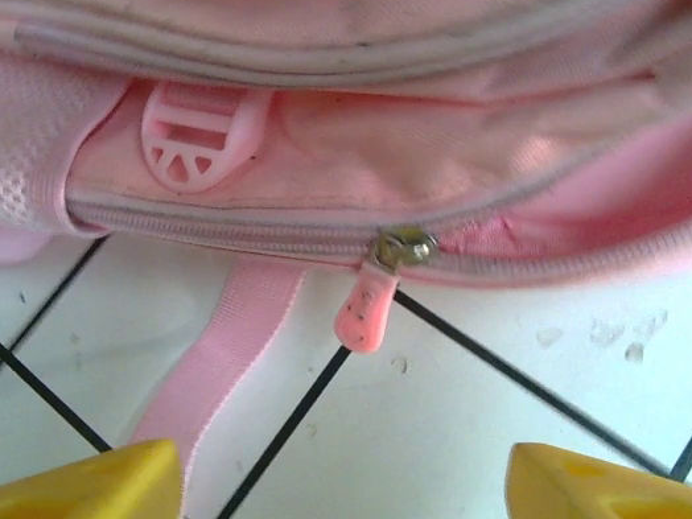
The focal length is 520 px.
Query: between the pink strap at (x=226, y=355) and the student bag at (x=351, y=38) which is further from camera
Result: The pink strap.
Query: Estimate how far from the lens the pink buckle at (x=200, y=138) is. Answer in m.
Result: 0.140m.
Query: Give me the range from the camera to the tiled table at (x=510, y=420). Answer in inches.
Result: 6.2in.
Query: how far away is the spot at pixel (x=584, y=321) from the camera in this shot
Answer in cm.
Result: 16.3cm.
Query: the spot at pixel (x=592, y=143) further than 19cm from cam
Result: Nope.
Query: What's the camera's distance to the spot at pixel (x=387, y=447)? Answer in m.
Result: 0.160m.
